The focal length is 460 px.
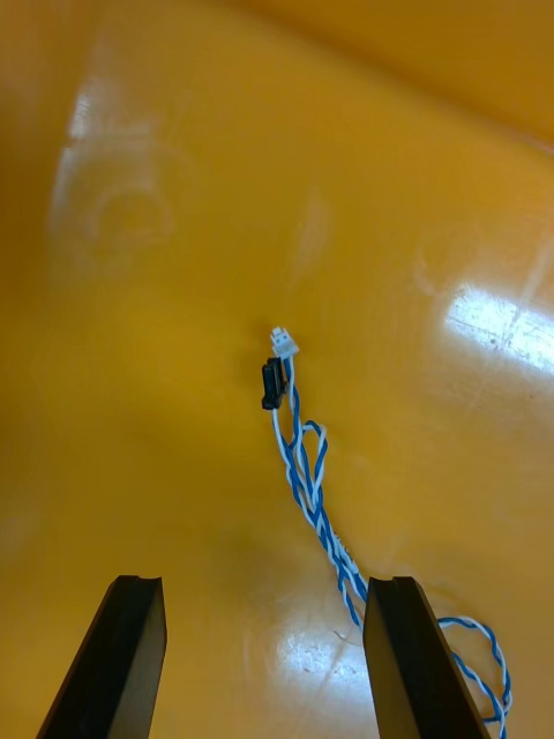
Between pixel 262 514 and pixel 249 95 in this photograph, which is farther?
pixel 262 514

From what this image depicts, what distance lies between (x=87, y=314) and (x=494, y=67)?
0.388 ft

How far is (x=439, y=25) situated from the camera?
10.5cm

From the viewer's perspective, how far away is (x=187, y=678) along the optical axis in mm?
148

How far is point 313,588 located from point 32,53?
0.16 m

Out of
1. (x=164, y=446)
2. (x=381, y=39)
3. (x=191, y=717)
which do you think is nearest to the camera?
(x=381, y=39)

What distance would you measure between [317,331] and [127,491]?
0.236 ft

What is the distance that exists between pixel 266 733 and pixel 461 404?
0.421 feet

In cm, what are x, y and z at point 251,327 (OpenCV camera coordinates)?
(-0.4, -1.1, 12.2)

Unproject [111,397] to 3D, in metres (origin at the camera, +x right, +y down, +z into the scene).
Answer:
(-0.043, 0.008, 0.127)

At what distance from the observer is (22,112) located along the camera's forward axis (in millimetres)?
111

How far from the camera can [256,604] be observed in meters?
0.14

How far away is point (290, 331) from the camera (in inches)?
4.83

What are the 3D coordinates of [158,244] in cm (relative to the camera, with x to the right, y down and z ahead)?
(-2.8, -3.2, 11.8)

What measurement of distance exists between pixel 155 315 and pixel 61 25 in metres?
0.07

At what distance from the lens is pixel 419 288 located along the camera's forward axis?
4.72 inches

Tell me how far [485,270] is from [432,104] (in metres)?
0.04

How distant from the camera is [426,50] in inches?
4.20

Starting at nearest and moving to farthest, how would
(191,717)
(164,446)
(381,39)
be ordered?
(381,39), (164,446), (191,717)

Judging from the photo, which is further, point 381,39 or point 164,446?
point 164,446

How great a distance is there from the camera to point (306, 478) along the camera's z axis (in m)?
0.13

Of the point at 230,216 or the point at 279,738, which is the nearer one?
the point at 230,216

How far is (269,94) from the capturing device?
0.11m
